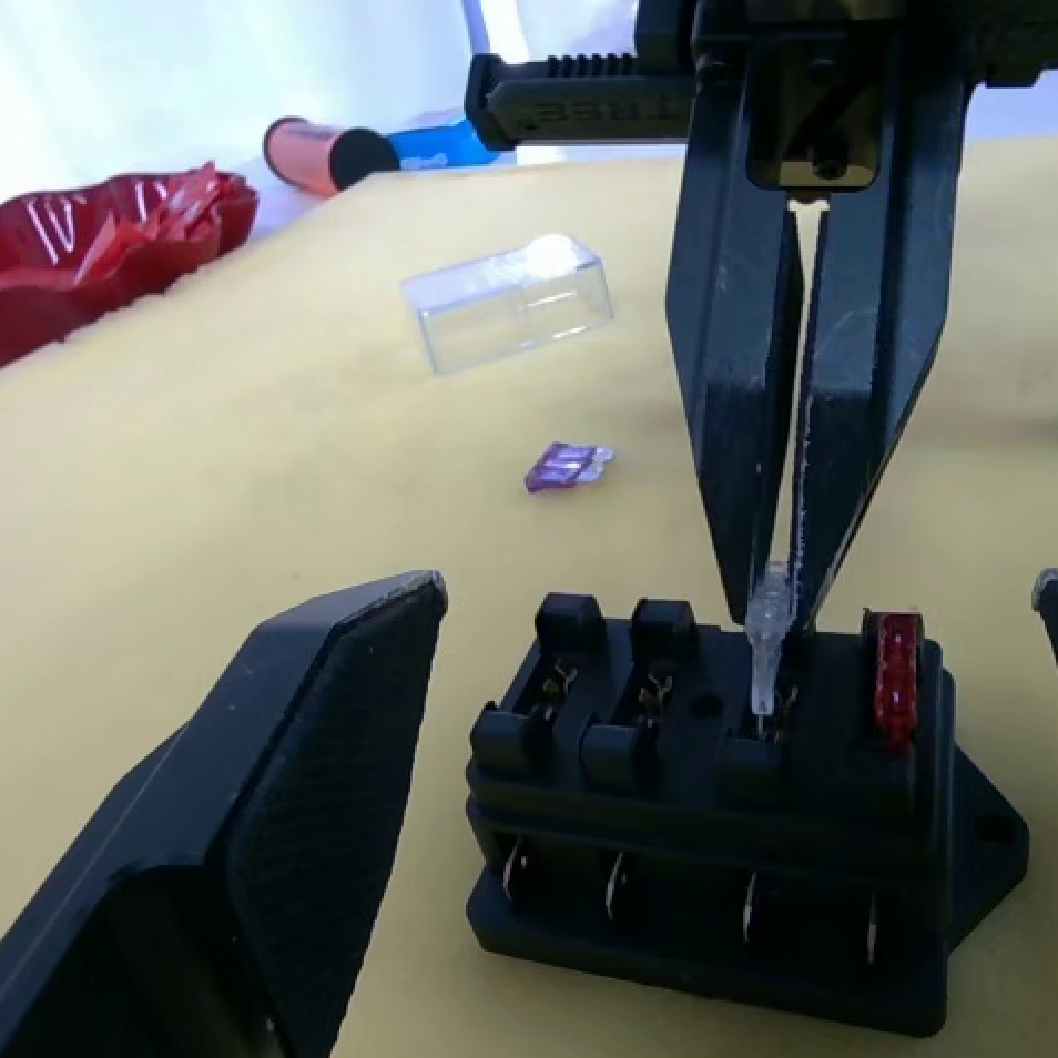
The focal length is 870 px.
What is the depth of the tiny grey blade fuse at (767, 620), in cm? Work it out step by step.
True size: about 2.1 cm
Edges: (752, 713), (777, 562)
Apparent size = sqrt((777 - 752)^2 + (713 - 562)^2) = 153 px
Distance = focal length * true size / apparent size = 870 * 2.1 / 153 = 11.9 cm
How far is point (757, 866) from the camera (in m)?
0.108
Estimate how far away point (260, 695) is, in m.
0.067
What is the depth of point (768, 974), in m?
0.110
